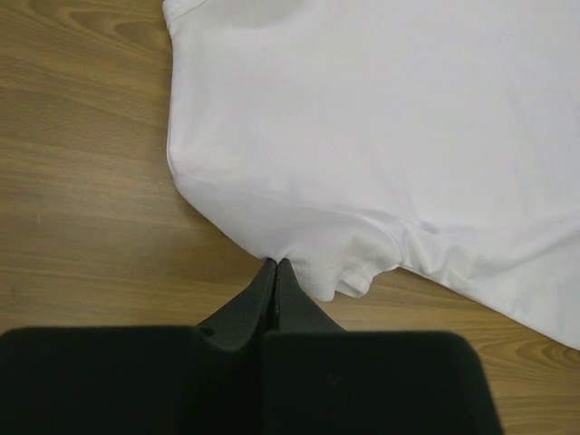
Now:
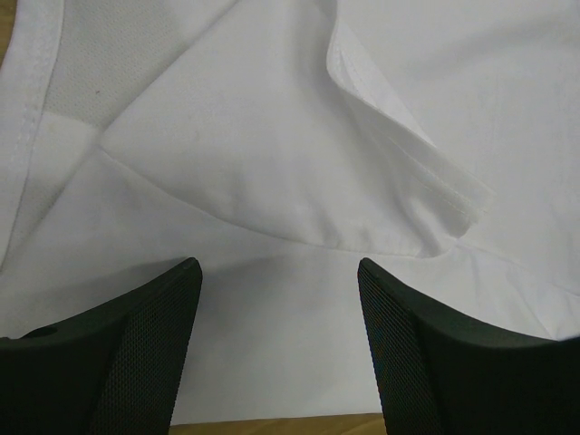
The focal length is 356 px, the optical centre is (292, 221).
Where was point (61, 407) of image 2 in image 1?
on the gripper
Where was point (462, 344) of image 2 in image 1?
on the gripper
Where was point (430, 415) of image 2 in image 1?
on the gripper
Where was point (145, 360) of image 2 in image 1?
on the gripper
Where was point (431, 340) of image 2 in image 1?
on the gripper
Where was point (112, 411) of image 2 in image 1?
on the gripper
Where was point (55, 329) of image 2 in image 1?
on the gripper
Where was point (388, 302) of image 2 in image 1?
on the gripper
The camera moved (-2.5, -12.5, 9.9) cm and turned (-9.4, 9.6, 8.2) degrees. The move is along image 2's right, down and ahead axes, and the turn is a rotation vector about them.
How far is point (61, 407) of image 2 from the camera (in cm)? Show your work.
Match in image 1: it moves with the camera, so can't triangulate
Estimated depth ≈ 6.3 cm
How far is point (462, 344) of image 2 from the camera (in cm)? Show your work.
Match in image 1: it moves with the camera, so can't triangulate
Estimated depth ≈ 6.1 cm
